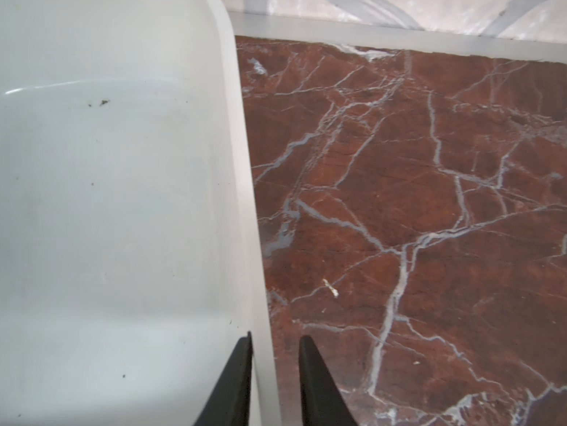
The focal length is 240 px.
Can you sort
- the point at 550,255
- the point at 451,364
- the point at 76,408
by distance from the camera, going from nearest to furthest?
the point at 76,408 → the point at 451,364 → the point at 550,255

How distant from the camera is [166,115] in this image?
0.471ft

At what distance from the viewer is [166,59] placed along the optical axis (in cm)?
13.1

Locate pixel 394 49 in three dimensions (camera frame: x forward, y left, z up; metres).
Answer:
(0.181, -0.081, 0.112)

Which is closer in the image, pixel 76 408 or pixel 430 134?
pixel 76 408

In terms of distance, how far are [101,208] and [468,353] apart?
228mm

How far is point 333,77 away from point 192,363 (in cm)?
18.6

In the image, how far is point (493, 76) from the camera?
18.9 cm

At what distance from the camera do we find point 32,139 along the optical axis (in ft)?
0.437

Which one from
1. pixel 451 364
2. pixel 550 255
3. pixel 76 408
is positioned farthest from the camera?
pixel 550 255

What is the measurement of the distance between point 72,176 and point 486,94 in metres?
0.280

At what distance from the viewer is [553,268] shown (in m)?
0.169

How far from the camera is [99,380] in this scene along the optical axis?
0.389 ft

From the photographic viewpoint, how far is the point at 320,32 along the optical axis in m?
0.192

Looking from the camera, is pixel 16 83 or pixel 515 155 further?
pixel 515 155

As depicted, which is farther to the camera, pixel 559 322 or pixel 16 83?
pixel 559 322

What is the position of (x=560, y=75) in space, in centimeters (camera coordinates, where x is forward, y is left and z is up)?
(19.7, -21.6, 10.1)

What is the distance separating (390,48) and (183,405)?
24.8 centimetres

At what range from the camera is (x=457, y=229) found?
164 millimetres

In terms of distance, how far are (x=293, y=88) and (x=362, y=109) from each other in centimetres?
4.9

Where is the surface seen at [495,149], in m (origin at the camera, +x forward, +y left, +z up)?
(0.178, -0.150, 0.042)

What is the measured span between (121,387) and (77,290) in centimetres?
5.1

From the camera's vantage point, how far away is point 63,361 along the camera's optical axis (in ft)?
0.389
